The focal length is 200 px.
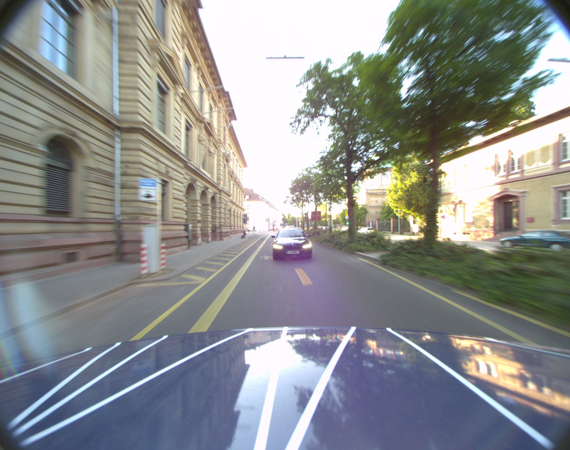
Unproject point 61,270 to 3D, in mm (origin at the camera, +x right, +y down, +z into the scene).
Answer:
(-6791, 1302, 6058)

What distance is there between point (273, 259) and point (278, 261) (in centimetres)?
37

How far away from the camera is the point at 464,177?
918 inches

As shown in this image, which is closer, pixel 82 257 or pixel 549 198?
pixel 82 257

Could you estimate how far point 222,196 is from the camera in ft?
72.5

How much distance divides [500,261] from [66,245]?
479 inches

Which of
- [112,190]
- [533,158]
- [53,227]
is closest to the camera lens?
[53,227]

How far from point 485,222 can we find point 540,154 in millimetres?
6946

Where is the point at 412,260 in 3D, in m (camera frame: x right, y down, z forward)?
(4.17, 1.11, 6.60)

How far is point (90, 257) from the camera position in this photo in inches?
272

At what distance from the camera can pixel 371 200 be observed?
49.1m

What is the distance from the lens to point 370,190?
1928 inches

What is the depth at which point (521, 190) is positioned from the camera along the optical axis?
1792cm

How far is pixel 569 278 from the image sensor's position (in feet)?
12.8

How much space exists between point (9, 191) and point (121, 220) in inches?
134

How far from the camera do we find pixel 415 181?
28.4m

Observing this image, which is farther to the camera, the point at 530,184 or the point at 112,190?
the point at 530,184

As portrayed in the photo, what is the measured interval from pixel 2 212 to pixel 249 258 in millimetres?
7966

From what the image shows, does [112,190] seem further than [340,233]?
No

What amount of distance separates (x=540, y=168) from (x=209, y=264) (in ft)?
87.4

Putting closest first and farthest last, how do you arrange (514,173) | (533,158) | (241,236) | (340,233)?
(340,233) → (533,158) → (514,173) → (241,236)

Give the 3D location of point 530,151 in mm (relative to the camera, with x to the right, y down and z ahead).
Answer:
(21126, -6529, 17333)

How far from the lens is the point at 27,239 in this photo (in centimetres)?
526
